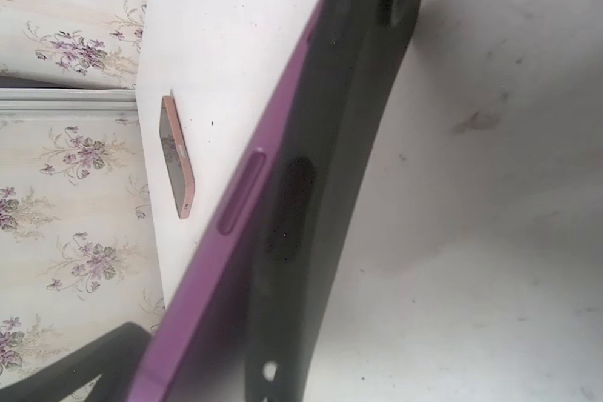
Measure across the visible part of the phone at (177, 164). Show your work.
Physical size: about 15.5 cm
Opposite edges: (162, 98), (189, 211)
Size in the image = sqrt((189 - 162)^2 + (211 - 98)^2) = 116 px
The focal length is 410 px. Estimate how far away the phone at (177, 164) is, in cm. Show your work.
Depth = focal length * physical size / size in the image = 410 * 15.5 / 116 = 54.8 cm
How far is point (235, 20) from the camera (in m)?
0.32
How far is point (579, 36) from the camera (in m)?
0.11
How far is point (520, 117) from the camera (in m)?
0.12
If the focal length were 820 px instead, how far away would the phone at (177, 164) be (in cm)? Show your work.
Depth = focal length * physical size / size in the image = 820 * 15.5 / 116 = 109.6 cm
